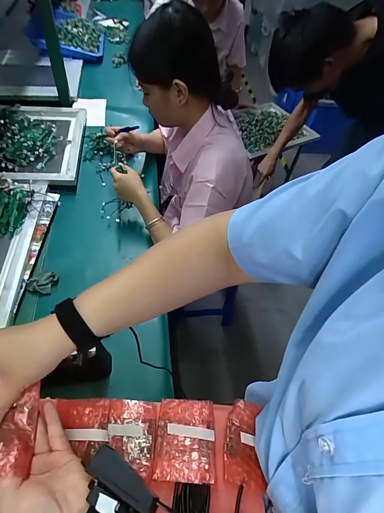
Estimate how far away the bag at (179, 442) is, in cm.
37.0
